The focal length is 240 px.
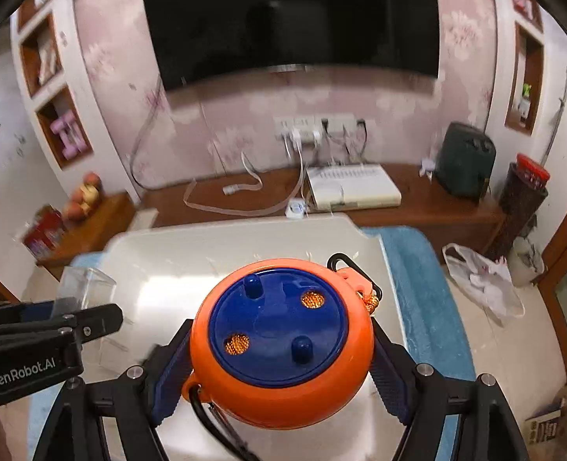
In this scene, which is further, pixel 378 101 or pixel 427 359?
pixel 378 101

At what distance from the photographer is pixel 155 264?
28.8cm

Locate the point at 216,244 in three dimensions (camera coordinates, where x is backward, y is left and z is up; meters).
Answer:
(-0.263, 0.074, -0.015)

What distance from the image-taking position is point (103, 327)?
103 mm

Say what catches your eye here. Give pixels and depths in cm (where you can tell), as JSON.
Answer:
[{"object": "white bag", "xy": [485, 281], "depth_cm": 84.9}, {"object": "bin", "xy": [238, 233], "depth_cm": 25.1}, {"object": "clear box", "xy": [85, 287]}, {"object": "TV", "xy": [288, 24]}]

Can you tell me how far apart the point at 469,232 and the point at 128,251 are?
1.154m

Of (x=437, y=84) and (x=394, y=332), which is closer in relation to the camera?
(x=394, y=332)

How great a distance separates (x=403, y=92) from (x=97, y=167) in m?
1.389

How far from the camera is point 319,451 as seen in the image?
0.146 meters

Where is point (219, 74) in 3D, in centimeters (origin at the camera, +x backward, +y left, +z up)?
(-72.0, 22.4, 57.2)

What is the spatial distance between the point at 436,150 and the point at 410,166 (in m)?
0.182

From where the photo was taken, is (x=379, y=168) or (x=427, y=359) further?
(x=379, y=168)

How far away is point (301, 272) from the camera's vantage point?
0.099 m

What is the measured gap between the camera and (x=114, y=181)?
36.47 inches

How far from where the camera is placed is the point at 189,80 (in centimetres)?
71.9

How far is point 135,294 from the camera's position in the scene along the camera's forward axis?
0.279 metres

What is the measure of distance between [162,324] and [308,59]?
2.884ft

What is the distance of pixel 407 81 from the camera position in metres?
0.766
